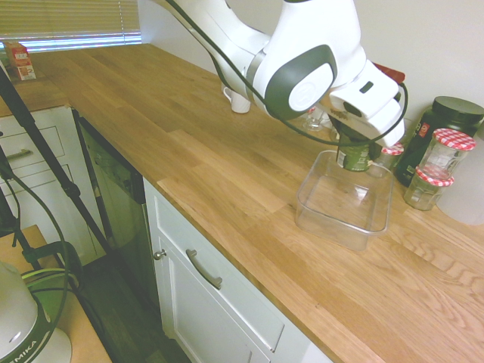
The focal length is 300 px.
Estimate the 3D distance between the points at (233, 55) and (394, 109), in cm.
24.5
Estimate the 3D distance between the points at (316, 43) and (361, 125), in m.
0.180
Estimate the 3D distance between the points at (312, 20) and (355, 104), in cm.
13.5
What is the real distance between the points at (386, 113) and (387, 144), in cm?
5.2
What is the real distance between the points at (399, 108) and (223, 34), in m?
0.273
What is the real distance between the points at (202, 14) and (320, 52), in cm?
15.7
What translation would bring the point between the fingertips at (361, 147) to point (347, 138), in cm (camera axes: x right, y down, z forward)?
-2.3, -2.1, 1.9
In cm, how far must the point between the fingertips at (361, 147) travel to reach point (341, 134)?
4.9
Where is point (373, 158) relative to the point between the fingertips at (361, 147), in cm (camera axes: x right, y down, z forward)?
0.6, 2.5, -4.3
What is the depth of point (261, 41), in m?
0.403
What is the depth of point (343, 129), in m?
0.604
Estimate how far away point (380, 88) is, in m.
0.417
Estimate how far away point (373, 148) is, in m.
0.534
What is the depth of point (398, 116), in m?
0.434
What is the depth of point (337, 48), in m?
0.376
